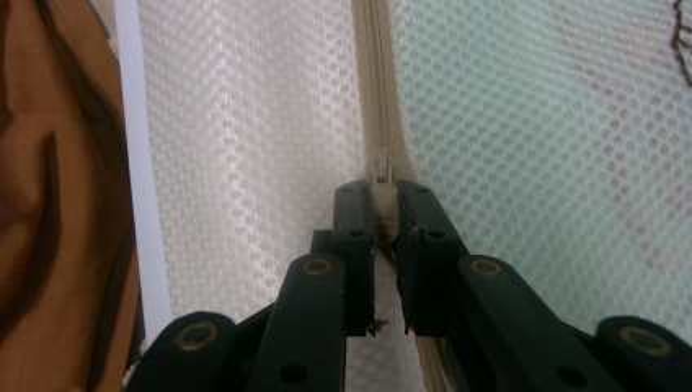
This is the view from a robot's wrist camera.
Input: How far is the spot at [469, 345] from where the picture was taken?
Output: 6.6 cm
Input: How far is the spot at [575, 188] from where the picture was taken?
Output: 12.6 cm
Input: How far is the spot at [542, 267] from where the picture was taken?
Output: 12.4 cm
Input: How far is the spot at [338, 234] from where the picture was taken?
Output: 7.7 cm
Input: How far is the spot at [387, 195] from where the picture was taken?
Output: 9.8 cm
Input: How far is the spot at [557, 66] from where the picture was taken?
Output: 12.9 cm
